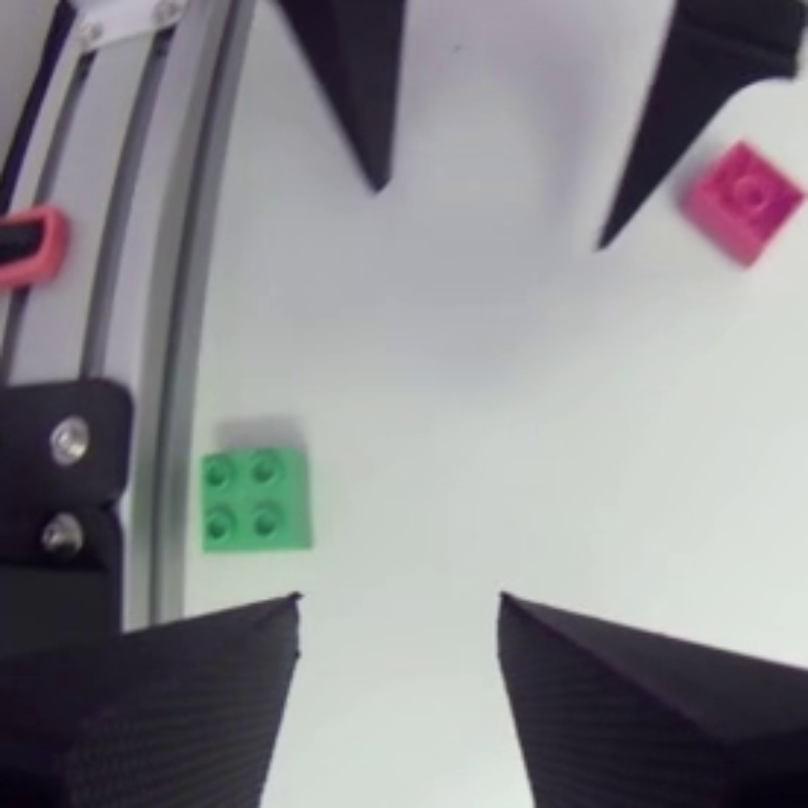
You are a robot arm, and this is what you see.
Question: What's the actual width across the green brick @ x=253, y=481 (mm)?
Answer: About 34 millimetres, judging by the image.

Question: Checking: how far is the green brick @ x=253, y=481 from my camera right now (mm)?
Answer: Maybe 202 millimetres.

